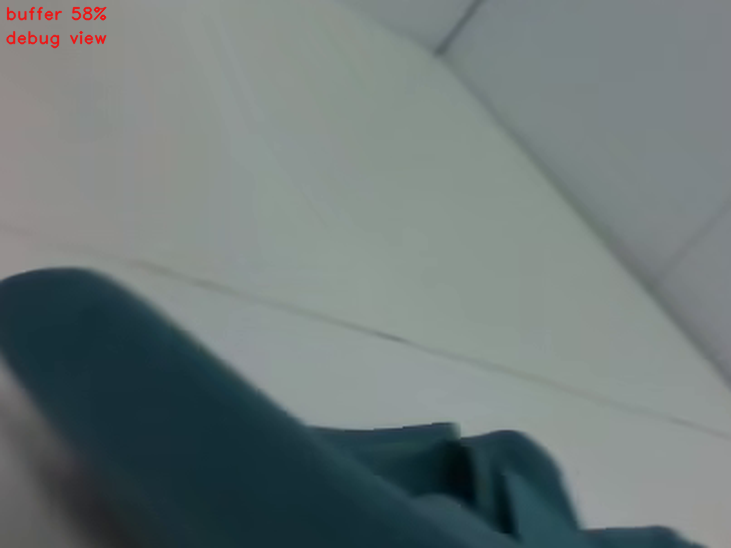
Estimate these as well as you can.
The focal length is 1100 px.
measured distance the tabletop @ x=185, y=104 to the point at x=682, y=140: 56.9 cm
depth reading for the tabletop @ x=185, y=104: 60.8 cm
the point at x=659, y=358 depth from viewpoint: 83.9 cm
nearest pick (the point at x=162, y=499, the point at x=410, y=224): the point at x=162, y=499
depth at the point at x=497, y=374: 59.2 cm
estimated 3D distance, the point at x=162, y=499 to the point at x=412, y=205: 46.8 cm
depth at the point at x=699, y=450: 72.1 cm
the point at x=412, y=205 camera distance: 73.5 cm
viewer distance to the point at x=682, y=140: 101.7 cm
